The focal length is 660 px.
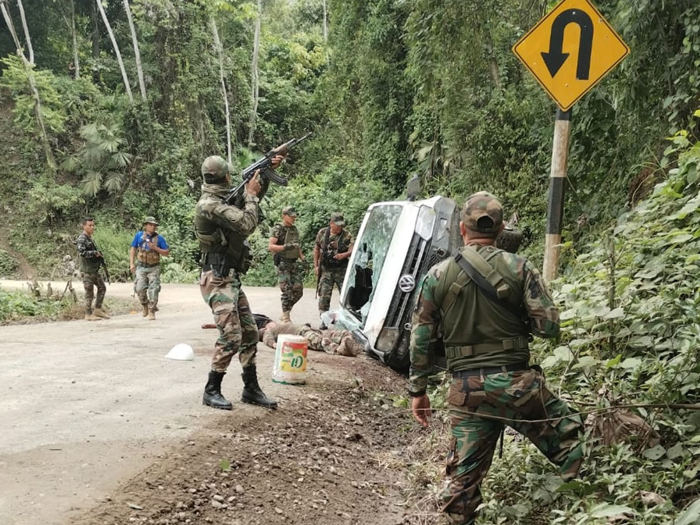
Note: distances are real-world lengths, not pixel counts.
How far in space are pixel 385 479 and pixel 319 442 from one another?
63 cm

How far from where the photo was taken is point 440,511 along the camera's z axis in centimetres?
346

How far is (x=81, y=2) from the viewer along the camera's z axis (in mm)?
33735

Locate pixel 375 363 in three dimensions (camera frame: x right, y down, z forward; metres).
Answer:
(0.29, 1.18, 7.77)

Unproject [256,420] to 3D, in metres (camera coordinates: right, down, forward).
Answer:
(-0.71, 1.21, 5.09)

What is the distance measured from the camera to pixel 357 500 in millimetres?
4234

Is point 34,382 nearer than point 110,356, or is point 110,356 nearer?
point 34,382

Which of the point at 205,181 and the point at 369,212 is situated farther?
the point at 369,212

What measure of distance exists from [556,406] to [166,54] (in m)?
30.9

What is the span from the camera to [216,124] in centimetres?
3313

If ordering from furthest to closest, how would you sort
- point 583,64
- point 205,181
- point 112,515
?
point 205,181 > point 583,64 > point 112,515

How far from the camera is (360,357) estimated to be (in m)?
8.01

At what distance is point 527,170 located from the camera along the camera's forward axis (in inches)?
443

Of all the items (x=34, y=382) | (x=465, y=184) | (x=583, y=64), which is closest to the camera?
(x=583, y=64)

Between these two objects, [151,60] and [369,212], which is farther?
[151,60]

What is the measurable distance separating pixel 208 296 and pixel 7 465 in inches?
73.4

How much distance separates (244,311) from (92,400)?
1524mm

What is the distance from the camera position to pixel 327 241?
34.9 feet

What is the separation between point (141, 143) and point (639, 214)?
28.3 metres

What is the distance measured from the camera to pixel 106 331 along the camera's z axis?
34.2ft

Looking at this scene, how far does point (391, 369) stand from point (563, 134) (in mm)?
3794

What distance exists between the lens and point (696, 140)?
5.96 meters

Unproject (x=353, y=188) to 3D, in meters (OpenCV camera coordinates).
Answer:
(0.12, -2.64, 23.75)
